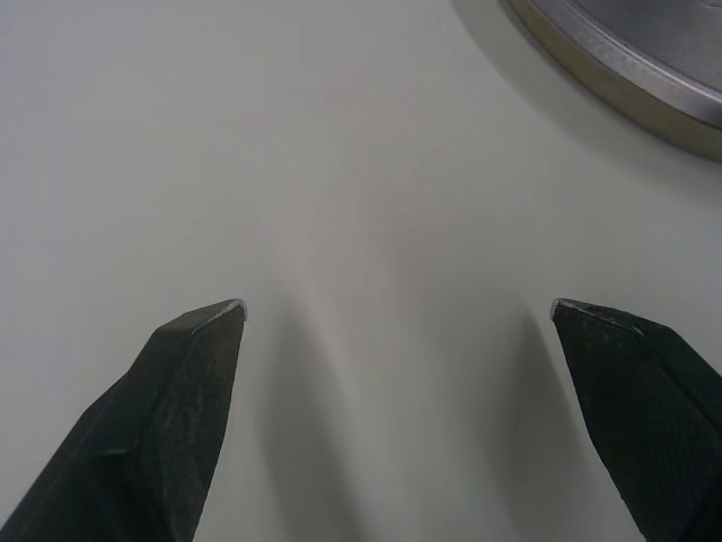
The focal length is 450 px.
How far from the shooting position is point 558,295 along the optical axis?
113 millimetres

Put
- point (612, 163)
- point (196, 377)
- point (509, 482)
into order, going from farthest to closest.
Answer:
point (612, 163), point (509, 482), point (196, 377)

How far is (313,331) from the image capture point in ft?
0.400

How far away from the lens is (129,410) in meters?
0.059

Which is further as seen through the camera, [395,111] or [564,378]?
[395,111]

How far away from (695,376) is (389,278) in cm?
7.3

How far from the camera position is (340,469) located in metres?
0.109

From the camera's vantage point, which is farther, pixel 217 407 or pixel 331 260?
pixel 331 260

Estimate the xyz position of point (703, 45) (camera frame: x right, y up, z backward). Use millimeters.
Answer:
(95, 63, -125)

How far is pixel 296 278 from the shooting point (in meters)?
0.128

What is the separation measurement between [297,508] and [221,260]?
0.234ft

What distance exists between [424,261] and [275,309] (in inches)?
1.72

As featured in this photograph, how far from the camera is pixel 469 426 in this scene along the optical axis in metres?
0.107

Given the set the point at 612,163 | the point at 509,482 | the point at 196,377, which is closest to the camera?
the point at 196,377

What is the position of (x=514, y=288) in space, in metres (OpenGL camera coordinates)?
(0.039, -0.004, -0.116)

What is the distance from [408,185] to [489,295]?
0.039 m

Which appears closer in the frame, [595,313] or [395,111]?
[595,313]

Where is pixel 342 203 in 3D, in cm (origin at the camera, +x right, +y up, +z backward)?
(-0.7, 2.0, -13.3)

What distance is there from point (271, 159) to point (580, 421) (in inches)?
4.46

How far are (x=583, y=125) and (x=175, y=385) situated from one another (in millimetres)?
124

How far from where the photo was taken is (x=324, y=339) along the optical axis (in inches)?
4.75

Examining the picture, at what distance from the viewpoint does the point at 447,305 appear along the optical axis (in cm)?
11.8

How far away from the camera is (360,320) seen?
121 millimetres
